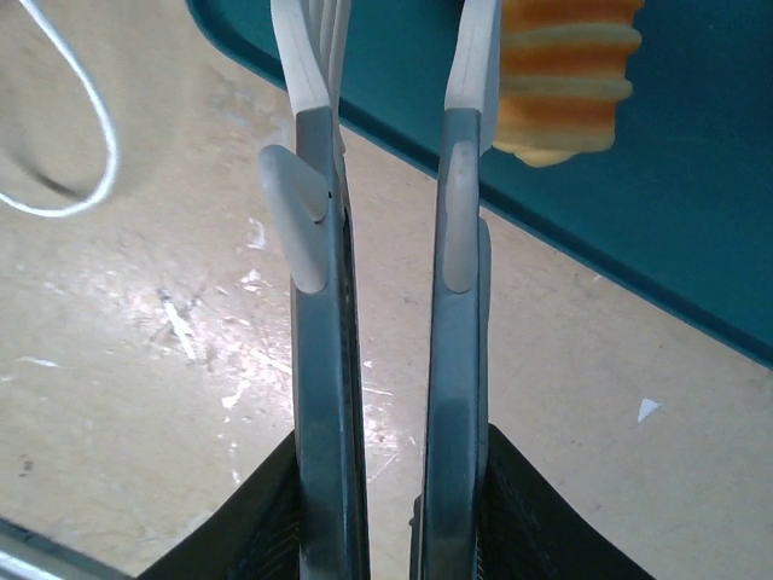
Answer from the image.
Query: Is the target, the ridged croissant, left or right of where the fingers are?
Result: right
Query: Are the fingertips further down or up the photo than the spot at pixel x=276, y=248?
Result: down
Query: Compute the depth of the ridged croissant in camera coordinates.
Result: 16.7 centimetres
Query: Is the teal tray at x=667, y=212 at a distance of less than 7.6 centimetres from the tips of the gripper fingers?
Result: no
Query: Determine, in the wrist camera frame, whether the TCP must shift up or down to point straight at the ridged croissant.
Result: up
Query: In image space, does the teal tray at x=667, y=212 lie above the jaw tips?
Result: yes
